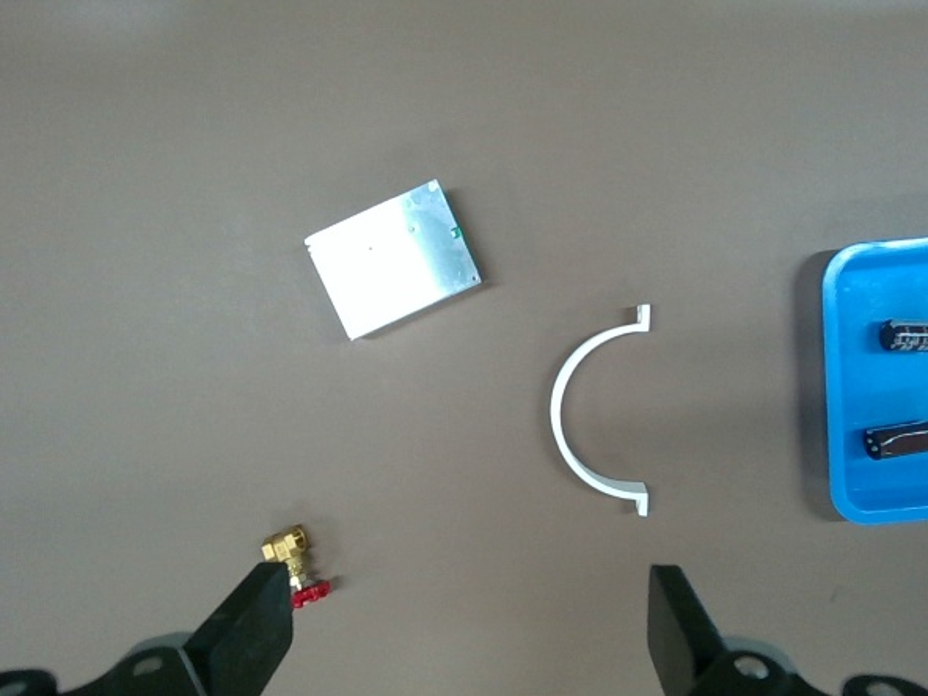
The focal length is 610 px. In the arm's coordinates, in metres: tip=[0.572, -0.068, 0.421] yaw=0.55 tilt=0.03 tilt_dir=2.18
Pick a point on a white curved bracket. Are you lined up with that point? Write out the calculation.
White curved bracket: pixel (630, 490)
Spot straight below the gripper: (498, 404)
Error right in the image ≈ 0.124 m
Error up in the image ≈ -0.082 m
Image right, in the arm's axes = (cos(yaw), sin(yaw)) = (cos(0.55), sin(0.55)) = (0.853, 0.523)
Image up, in the arm's axes = (-sin(yaw), cos(yaw)) = (-0.523, 0.853)
Move = error right × image right + error up × image up = 0.124 × (0.853, 0.523) + (-0.082) × (-0.523, 0.853) = (0.149, -0.005) m
Goal = tip + move = (0.572, -0.068) + (0.149, -0.005) = (0.721, -0.073) m
Length of the move = √(0.149² + (-0.005)²) = 0.149 m
Lined up (within 0.02 m)? 0.149 ≥ 0.02, so no
